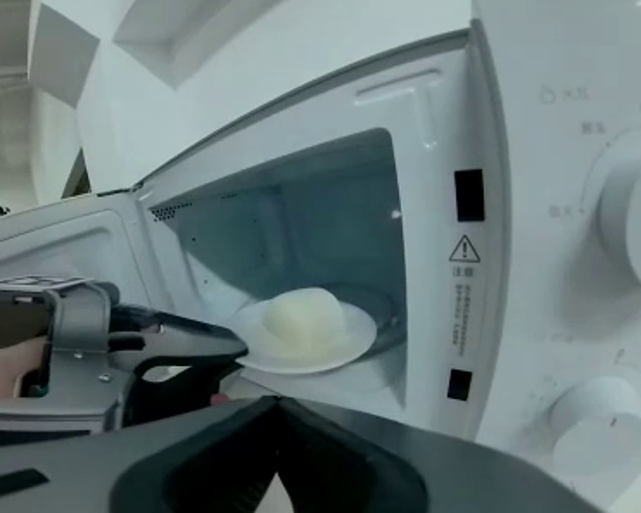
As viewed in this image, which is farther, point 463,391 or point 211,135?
point 211,135

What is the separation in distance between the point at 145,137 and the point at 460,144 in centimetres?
69.2

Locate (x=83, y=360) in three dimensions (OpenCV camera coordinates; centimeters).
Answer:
(-12.4, 5.5, 9.9)

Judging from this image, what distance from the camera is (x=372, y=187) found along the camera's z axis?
382 millimetres

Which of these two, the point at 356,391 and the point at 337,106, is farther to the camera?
the point at 356,391

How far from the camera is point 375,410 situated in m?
0.187

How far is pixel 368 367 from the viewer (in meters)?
0.220

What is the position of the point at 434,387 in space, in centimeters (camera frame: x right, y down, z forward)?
(7.1, 7.9, 14.6)

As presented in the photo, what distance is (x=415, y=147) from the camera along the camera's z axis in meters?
0.110

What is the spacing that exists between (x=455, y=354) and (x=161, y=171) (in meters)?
0.277

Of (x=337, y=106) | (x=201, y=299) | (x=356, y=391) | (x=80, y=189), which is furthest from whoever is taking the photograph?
(x=80, y=189)

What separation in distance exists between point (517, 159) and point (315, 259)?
0.401 meters

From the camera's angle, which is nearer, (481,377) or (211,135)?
(481,377)

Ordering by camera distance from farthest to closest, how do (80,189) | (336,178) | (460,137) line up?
(80,189), (336,178), (460,137)

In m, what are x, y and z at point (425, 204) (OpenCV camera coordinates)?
(0.048, -0.024, 0.116)

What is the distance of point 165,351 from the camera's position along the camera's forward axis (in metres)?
0.142

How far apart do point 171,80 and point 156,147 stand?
8.19 inches

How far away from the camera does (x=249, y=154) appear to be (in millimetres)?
158

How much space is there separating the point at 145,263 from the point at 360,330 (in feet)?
0.822

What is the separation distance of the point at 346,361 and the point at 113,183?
2.330ft

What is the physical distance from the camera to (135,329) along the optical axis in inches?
5.43

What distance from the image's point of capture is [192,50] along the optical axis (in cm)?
49.9

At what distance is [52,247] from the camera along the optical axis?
18.0cm
